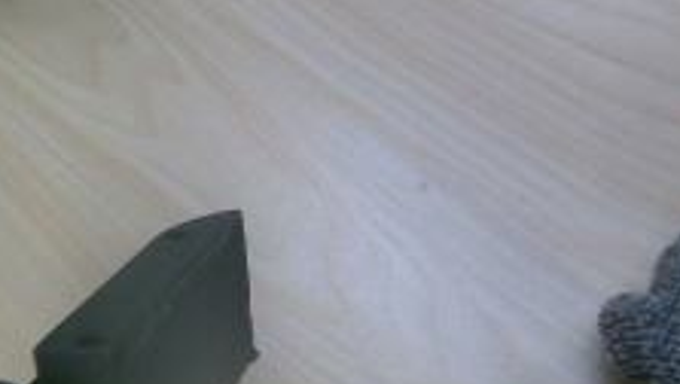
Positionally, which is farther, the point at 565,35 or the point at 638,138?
the point at 565,35

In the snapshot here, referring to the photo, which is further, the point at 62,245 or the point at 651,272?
the point at 62,245

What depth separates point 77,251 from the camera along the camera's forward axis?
229 millimetres

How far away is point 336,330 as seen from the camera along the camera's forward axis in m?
0.19

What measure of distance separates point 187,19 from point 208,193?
8.7cm

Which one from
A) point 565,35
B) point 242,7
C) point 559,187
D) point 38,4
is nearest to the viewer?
point 559,187

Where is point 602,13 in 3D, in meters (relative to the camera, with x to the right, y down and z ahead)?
(0.091, -0.062, 0.221)

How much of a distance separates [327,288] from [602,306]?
78 mm

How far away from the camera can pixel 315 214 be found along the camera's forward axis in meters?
0.21

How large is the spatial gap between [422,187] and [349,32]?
7.6cm

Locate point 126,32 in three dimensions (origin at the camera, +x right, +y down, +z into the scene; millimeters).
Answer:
(-84, -64, 282)

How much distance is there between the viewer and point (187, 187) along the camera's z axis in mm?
230

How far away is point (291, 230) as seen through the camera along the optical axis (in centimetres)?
20.9

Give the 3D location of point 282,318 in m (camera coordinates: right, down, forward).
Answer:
(-0.016, 0.036, 0.194)

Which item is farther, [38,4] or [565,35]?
[38,4]

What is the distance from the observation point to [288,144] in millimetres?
228

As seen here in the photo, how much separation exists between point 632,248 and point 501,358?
0.05 meters

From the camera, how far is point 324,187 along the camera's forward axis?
0.21 m

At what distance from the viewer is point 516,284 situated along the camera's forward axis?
0.18 metres

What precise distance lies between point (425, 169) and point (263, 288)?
61mm

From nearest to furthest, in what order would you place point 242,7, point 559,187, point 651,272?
1. point 651,272
2. point 559,187
3. point 242,7

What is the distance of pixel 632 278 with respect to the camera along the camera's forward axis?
0.17 meters

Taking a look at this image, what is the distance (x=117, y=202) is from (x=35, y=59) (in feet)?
0.30
